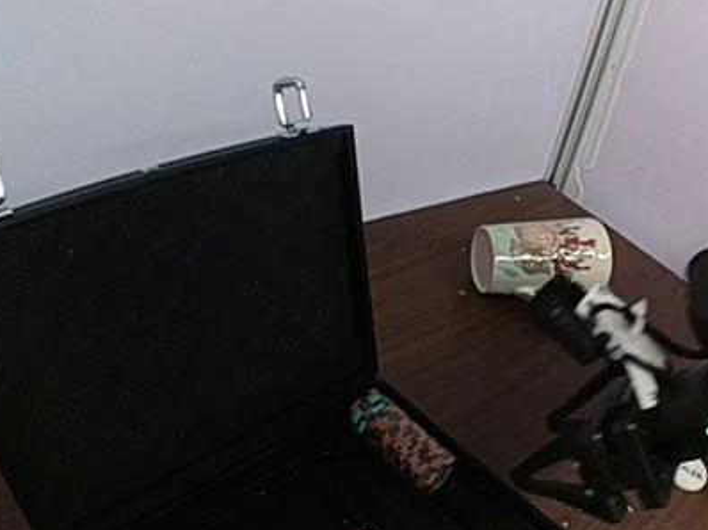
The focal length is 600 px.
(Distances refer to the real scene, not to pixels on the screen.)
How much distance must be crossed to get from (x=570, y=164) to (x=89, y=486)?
0.85 meters

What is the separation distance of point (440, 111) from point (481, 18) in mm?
128

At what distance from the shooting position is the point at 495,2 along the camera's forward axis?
0.67 m

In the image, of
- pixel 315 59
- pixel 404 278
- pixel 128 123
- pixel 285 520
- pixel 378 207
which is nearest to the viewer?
pixel 285 520

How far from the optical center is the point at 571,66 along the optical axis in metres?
0.83

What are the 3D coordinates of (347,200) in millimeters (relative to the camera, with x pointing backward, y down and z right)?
(-448, -49, -5)

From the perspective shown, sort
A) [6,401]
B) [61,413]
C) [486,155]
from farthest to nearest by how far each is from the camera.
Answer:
1. [486,155]
2. [61,413]
3. [6,401]

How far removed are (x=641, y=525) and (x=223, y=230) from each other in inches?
15.83

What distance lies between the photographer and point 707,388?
10.86 inches

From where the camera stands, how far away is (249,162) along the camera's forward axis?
1.258ft

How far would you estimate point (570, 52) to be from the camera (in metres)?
0.81

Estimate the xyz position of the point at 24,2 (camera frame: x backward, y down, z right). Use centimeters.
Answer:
(-39.3, -20.5, -26.1)

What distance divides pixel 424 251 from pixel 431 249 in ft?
0.04

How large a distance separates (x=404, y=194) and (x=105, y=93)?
0.41m

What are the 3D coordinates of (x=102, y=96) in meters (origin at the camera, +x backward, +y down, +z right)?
(-0.480, -0.147, -0.220)

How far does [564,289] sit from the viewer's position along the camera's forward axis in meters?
0.32

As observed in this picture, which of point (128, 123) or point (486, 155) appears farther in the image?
point (486, 155)

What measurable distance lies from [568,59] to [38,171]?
28.32 inches

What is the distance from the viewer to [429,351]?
57.0 centimetres

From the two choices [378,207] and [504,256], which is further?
[378,207]

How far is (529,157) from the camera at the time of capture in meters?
0.90

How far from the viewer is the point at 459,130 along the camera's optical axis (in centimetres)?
77.3

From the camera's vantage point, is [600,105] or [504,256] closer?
[504,256]
